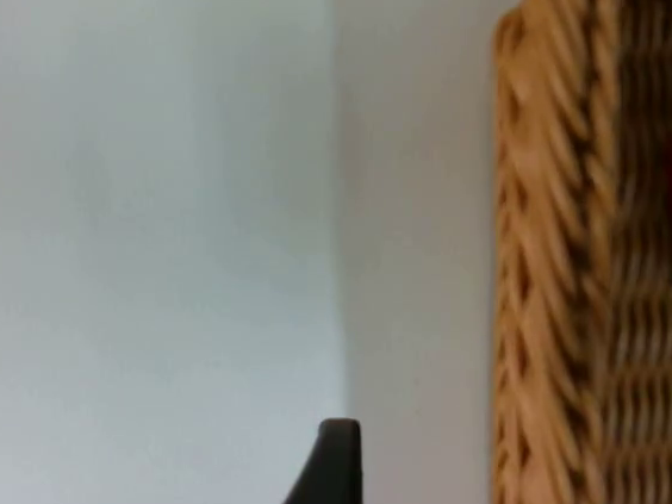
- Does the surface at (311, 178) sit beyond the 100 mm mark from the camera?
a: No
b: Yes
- b
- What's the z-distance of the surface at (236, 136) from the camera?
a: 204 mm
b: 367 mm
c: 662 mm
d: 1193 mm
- a
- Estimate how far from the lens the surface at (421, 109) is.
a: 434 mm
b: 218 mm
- b
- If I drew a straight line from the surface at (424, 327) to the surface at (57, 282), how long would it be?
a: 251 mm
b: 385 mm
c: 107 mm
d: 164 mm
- c
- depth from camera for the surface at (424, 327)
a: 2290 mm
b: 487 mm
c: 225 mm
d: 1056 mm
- c
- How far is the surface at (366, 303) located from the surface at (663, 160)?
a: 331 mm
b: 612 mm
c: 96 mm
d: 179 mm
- c
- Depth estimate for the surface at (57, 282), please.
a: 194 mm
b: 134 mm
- a
